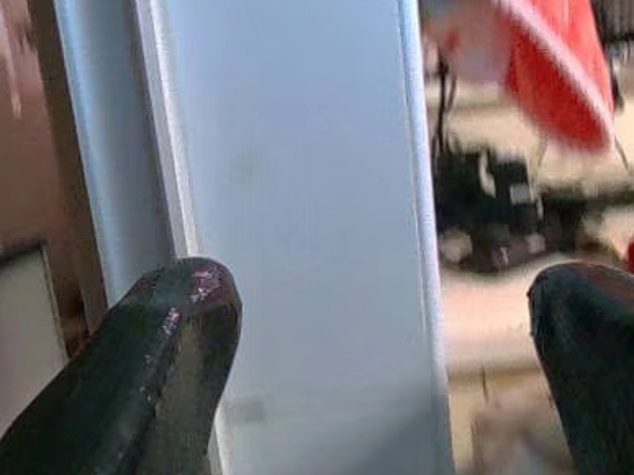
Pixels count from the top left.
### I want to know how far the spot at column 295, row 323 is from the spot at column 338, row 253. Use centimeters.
4.4cm

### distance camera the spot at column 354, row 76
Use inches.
13.2in

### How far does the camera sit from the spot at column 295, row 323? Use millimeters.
354mm

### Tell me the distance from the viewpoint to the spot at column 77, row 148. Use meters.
0.350m

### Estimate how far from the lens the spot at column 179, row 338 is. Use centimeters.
7.5cm

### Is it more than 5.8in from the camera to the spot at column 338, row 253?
yes

